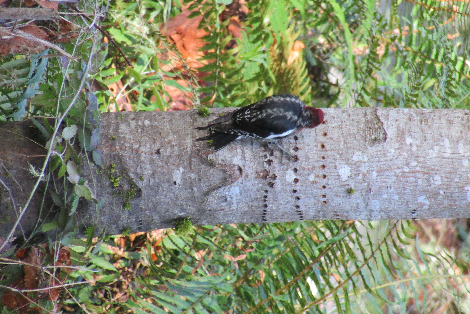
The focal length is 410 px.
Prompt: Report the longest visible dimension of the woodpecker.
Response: 199 millimeters

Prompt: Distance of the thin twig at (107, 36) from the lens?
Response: 592 millimeters

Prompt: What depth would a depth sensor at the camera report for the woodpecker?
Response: 633 millimeters

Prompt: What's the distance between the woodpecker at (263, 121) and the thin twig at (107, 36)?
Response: 258 millimeters

